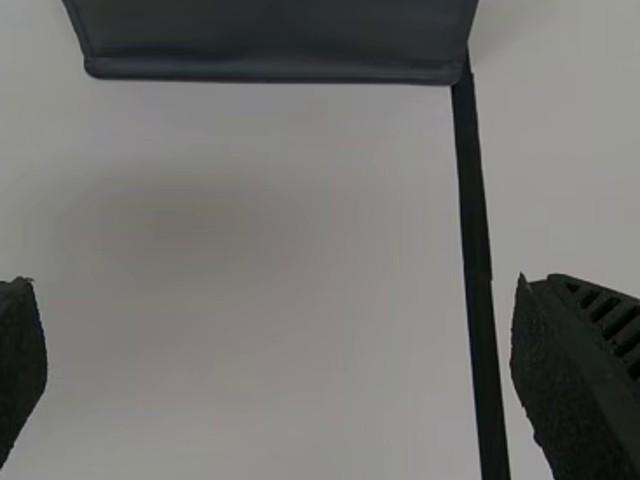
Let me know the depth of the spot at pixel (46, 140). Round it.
51 centimetres
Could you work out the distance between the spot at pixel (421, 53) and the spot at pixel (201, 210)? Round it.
20 centimetres
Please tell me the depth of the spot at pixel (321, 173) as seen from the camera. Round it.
50 centimetres
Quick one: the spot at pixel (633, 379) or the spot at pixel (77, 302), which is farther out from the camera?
The spot at pixel (77, 302)
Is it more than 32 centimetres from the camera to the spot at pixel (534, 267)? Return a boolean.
True
